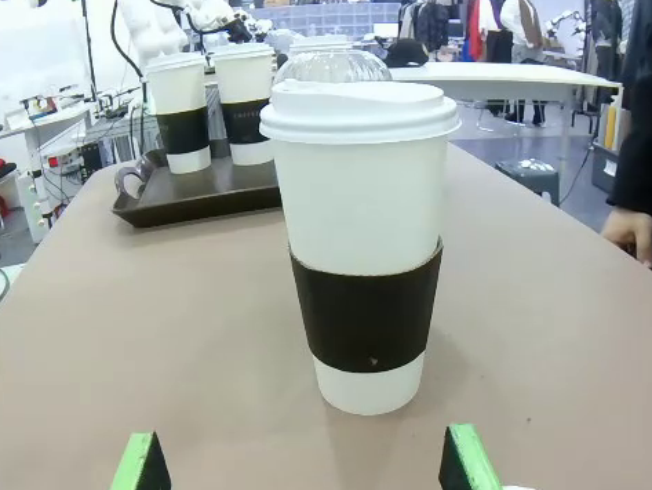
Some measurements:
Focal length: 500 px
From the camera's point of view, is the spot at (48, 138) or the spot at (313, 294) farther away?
It's the spot at (48, 138).
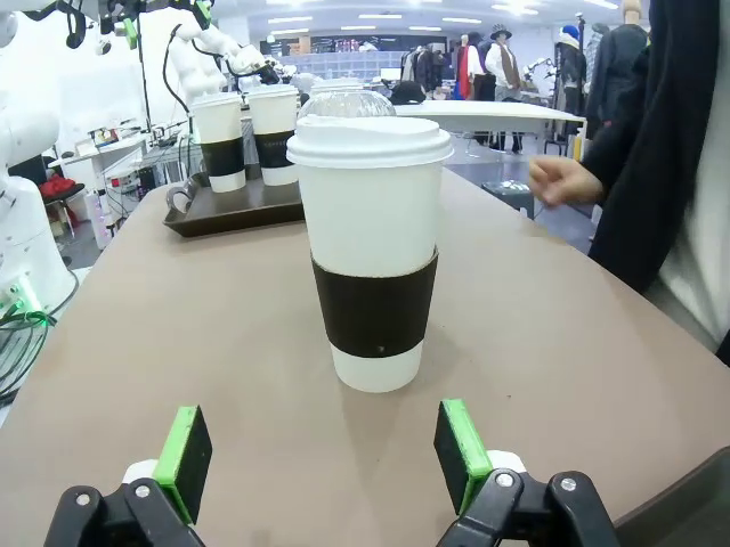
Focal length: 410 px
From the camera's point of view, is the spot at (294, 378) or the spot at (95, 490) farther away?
It's the spot at (294, 378).
